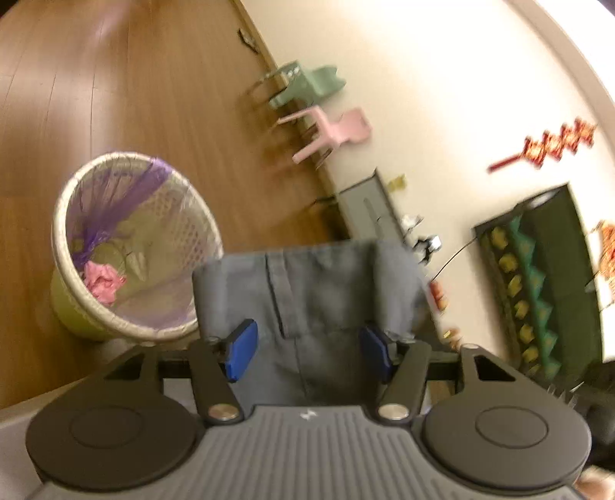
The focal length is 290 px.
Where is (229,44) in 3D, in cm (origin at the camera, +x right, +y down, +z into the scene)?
(-58.9, -158.5, 161.0)

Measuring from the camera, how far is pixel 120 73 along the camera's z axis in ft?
2.325

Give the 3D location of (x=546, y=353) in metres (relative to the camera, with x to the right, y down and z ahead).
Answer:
(1.570, 0.615, 1.336)

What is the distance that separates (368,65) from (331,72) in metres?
0.287

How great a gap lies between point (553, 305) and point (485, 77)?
1.598 meters

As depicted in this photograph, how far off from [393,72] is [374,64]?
163mm

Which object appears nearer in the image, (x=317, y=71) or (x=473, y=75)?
(x=473, y=75)

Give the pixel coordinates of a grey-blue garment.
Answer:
(319, 292)

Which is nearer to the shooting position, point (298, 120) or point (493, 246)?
point (493, 246)

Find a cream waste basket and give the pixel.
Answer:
[127, 246]

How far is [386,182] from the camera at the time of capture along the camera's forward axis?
1834 mm

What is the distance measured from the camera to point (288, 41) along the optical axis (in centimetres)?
197.1

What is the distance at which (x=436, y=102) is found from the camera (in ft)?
5.283

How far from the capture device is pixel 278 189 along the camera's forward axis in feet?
4.688

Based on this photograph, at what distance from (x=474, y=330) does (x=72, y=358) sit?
2.045 meters

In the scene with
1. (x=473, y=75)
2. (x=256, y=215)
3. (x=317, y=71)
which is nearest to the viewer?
(x=256, y=215)

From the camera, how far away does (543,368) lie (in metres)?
1.345

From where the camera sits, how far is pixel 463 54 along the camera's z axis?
56.93 inches

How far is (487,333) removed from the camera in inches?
63.87
